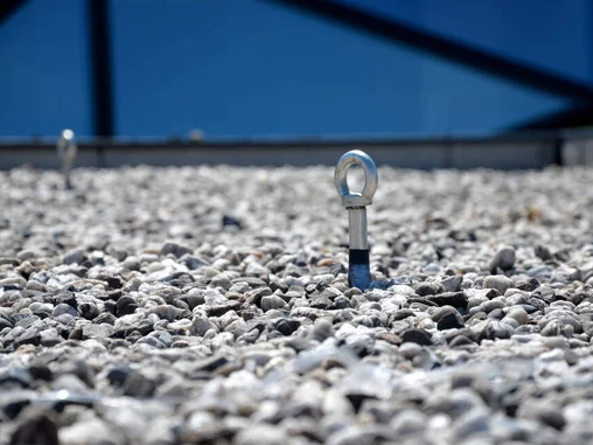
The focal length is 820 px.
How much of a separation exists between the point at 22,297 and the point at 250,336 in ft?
2.65

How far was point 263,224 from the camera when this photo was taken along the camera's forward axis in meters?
3.98

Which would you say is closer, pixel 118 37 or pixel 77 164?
pixel 77 164

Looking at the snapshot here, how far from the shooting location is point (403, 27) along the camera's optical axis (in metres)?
12.2

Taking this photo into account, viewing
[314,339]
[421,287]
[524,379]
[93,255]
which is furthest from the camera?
[93,255]

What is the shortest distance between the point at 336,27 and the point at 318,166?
4752 millimetres

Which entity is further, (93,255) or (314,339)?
(93,255)

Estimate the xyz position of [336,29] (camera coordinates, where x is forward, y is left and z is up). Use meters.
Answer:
(12.15, -0.60, 2.85)

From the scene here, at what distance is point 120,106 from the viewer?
1206cm

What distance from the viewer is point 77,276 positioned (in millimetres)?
2612

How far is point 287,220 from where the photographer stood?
4.25m

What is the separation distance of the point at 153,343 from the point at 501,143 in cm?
737

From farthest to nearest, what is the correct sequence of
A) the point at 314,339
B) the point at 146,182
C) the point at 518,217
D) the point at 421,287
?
1. the point at 146,182
2. the point at 518,217
3. the point at 421,287
4. the point at 314,339

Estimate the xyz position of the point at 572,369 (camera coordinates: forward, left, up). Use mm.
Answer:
(1460, -495, -264)

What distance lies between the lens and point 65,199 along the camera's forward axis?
199 inches

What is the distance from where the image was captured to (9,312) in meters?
2.08

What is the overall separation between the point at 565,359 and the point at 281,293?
0.89 metres

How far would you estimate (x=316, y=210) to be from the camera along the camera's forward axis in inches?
183

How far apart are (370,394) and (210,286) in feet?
3.65

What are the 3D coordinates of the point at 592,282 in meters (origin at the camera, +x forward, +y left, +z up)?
(2.39, -0.87, -0.17)

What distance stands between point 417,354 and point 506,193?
3972mm

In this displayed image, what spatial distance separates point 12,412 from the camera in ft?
4.23
